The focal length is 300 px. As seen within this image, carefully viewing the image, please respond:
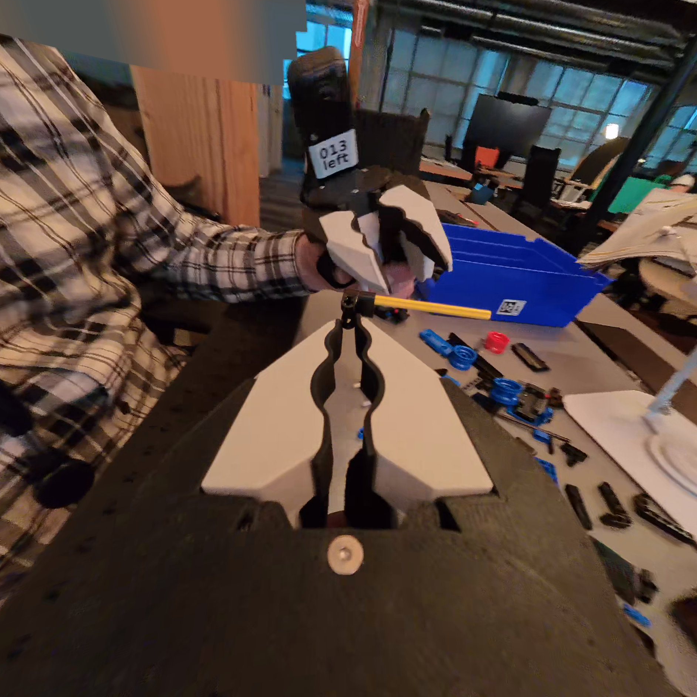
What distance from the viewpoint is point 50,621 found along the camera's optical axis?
0.488 ft

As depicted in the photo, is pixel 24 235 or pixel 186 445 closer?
pixel 186 445

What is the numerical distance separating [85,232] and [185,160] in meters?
0.478

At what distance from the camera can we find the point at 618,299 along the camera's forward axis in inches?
91.10

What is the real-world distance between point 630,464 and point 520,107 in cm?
663.8

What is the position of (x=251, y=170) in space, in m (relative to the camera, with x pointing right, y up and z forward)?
(-0.231, 0.422, 0.710)

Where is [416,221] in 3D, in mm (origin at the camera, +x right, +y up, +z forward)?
(43, 81, 191)

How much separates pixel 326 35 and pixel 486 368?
685.8 cm

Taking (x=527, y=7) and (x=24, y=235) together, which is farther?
(x=527, y=7)

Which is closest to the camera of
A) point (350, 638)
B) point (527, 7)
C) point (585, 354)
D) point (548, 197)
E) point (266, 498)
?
point (350, 638)

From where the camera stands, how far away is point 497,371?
393mm

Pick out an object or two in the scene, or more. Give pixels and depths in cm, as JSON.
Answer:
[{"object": "grey table", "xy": [569, 348], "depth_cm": 49.2}, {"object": "small black connector", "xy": [360, 303], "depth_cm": 14.7}, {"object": "yellow axle", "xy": [431, 307], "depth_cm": 14.6}, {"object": "blue bin", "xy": [512, 271], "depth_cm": 45.4}, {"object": "white stand", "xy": [627, 428], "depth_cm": 35.1}, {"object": "open instruction booklet", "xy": [646, 233], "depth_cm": 36.0}]

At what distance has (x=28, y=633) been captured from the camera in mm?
145

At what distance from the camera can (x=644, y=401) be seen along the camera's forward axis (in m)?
0.397

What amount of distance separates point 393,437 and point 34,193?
304 millimetres

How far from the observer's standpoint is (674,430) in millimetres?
356

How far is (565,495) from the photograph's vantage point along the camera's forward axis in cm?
27.2

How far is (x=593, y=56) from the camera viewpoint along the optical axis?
5.020 m
